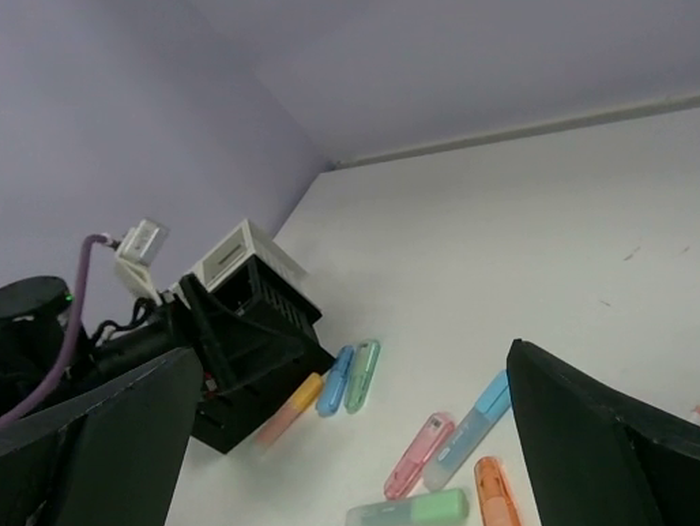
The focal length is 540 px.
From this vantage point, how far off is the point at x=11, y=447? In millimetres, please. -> Looks like 80 mm.
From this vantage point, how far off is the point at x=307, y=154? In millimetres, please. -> Looks like 1030 mm.
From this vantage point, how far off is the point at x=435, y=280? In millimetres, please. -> Looks like 606 mm.
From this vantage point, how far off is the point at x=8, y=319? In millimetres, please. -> Looks like 363 mm.
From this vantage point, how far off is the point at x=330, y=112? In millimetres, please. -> Looks like 930 mm.
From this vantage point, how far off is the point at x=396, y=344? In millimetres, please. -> Looks like 579 mm.
